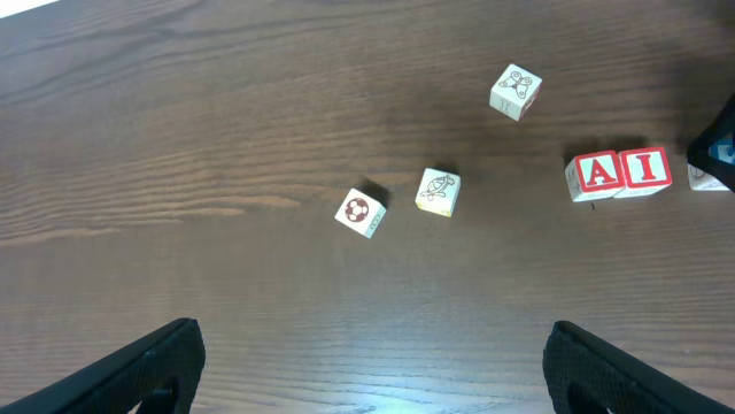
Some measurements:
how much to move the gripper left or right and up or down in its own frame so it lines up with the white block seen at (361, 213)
0.8 centimetres to the left and 7.1 centimetres down
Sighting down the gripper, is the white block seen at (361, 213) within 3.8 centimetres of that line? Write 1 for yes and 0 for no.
0
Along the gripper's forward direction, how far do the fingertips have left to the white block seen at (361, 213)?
~21.0 centimetres
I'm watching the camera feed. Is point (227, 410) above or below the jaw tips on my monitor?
below
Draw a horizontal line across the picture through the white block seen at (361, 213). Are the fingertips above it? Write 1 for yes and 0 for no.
0
